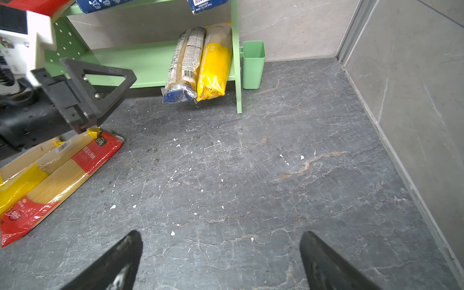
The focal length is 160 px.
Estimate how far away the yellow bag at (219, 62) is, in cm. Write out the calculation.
Physical size: about 6.4 cm
Edges: (201, 59), (230, 64)
Size in pixels = sqrt((230 - 201)^2 + (64 - 59)^2) = 29 px
Depth = focal length * physical size / size in pixels = 160 * 6.4 / 29 = 35.3 cm
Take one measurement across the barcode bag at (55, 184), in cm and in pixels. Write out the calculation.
Physical size: about 7.1 cm
Edges: (48, 176), (66, 198)
Size in pixels = sqrt((66 - 48)^2 + (198 - 176)^2) = 28 px
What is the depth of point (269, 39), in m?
0.573
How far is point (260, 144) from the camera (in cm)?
41.5
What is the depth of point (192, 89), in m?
0.323
